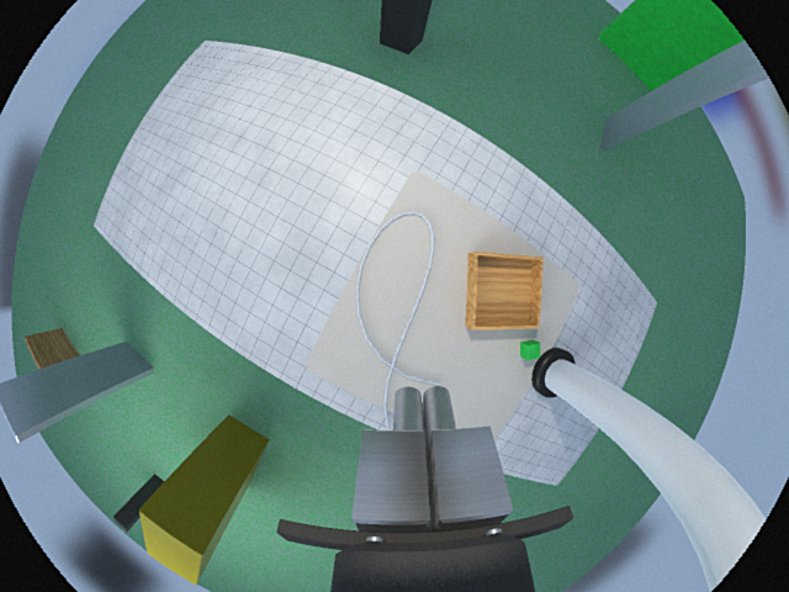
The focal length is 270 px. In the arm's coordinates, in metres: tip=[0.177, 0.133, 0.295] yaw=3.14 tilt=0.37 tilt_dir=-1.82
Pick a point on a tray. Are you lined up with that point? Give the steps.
Tray: pixel (503, 291)
Spot straight below the gripper: (390, 317)
Gap right in the image ≈ 0.175 m
Gap up in the image ≈ 0.036 m
Image right, in the arm's axes = (cos(yaw), sin(yaw)) = (cos(3.14), sin(3.14)) = (-1.000, 0.002)
Image up, in the arm's axes = (-sin(yaw), cos(yaw)) = (-0.002, -1.000)
Move = gap right * image right + gap up * image up = 0.175 * (-1.000, 0.002) + 0.036 * (-0.002, -1.000) = (-0.175, -0.036) m
New position = tip + move = (0.177, 0.133) + (-0.175, -0.036) = (0.002, 0.097) m
Distance to move = sqrt((-0.175)^2 + (-0.036)^2) = 0.179 m
Lined up (within 0.02 m)? 0.179 >= 0.02, so no
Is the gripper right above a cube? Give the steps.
Cube: pixel (530, 349)
Spot straight below the gripper: (390, 317)
Gap right in the image ≈ 0.218 m
Gap up in the image ≈ -0.054 m
Image right, in the arm's axes = (cos(yaw), sin(yaw)) = (cos(3.14), sin(3.14)) = (-1.000, 0.002)
Image up, in the arm's axes = (-sin(yaw), cos(yaw)) = (-0.002, -1.000)
Move = gap right * image right + gap up * image up = 0.218 * (-1.000, 0.002) + (-0.054) * (-0.002, -1.000) = (-0.218, 0.054) m
New position = tip + move = (0.177, 0.133) + (-0.218, 0.054) = (-0.041, 0.187) m
Distance to move = sqrt((-0.218)^2 + 0.054^2) = 0.225 m
Lined up (within 0.02 m)? 0.225 >= 0.02, so no
